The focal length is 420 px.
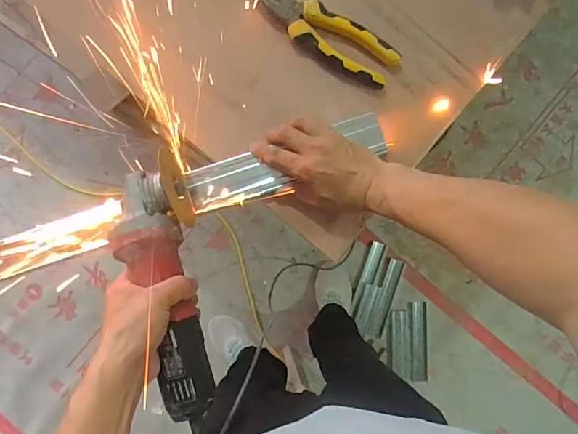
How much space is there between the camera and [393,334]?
1.233 m

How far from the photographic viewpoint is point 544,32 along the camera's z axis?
4.005ft

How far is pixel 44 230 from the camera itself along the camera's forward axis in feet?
1.680

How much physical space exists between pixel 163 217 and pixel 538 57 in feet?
4.100

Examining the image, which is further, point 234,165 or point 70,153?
point 70,153

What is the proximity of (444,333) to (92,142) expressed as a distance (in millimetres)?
1199

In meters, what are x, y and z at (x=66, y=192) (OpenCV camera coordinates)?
(-0.690, -0.077, 1.297)

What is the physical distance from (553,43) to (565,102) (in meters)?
0.172

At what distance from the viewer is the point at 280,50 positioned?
500 mm

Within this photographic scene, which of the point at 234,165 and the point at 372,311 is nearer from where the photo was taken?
the point at 234,165

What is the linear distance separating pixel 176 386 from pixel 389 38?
1.520ft

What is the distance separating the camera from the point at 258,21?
48.6 centimetres

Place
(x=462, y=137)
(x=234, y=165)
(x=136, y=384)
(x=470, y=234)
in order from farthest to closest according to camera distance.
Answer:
(x=462, y=137)
(x=234, y=165)
(x=136, y=384)
(x=470, y=234)

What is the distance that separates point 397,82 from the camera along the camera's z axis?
515mm

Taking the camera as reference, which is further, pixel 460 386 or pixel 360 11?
pixel 460 386

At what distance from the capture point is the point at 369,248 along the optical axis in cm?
123.2

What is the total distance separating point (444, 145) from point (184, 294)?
1.005 m

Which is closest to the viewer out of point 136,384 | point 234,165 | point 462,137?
point 136,384

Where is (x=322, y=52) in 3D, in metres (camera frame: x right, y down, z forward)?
(0.039, -0.193, 0.500)

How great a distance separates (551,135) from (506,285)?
1.091 metres

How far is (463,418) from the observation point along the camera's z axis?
121.4cm

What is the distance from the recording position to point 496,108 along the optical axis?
1208 mm

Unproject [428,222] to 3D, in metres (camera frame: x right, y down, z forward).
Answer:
(0.125, 0.005, 0.384)
